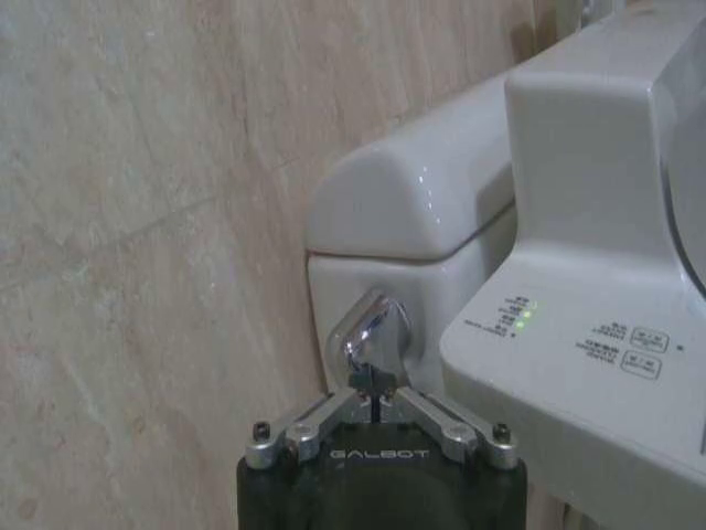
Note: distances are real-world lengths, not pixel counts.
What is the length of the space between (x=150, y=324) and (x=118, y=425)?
6.8cm

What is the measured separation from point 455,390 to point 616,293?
10.9 centimetres

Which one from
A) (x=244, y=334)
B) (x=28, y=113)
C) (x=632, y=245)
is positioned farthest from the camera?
(x=244, y=334)

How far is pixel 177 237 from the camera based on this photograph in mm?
346

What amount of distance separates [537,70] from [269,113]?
294mm

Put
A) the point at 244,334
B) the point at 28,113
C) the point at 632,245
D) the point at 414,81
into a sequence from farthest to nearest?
the point at 414,81 → the point at 244,334 → the point at 28,113 → the point at 632,245

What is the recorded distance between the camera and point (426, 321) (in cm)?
30.0

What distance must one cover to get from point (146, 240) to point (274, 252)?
130 millimetres

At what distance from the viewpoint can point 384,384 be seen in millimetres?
173

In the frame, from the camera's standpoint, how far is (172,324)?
0.340m

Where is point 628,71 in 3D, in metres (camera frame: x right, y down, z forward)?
(0.160, -0.087, 0.207)

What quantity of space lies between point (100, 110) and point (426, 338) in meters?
0.315

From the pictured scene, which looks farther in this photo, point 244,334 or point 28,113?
point 244,334

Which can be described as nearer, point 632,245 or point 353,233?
point 632,245

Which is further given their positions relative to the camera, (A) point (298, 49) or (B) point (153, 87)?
(A) point (298, 49)

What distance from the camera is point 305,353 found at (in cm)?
43.3

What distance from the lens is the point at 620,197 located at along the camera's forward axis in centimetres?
21.1

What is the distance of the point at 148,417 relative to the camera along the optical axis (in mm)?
323

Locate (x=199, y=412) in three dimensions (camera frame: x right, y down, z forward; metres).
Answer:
(-0.151, 0.103, 0.351)

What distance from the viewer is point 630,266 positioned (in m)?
0.216

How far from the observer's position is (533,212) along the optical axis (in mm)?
250

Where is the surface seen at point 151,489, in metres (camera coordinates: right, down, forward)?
(-0.181, 0.147, 0.322)

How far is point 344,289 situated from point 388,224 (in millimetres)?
80
